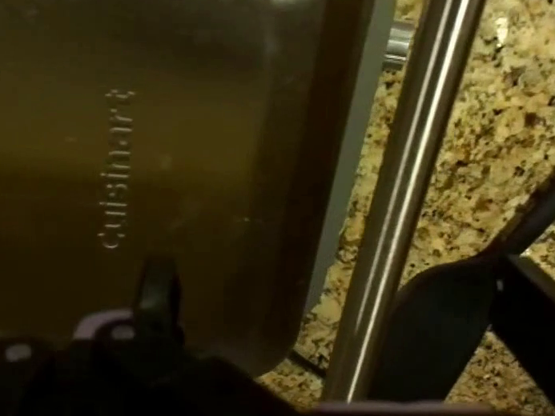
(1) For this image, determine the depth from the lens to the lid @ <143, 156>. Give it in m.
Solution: It's 0.264 meters away.
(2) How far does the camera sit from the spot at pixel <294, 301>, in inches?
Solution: That's 13.1 inches.
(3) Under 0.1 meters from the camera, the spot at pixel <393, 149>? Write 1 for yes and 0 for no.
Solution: 0
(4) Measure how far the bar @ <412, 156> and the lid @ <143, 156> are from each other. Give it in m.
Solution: Straight line: 0.117 meters.
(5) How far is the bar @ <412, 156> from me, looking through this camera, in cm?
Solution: Its depth is about 22.6 centimeters.
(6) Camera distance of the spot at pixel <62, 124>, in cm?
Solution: I'd estimate 25.2 centimeters.
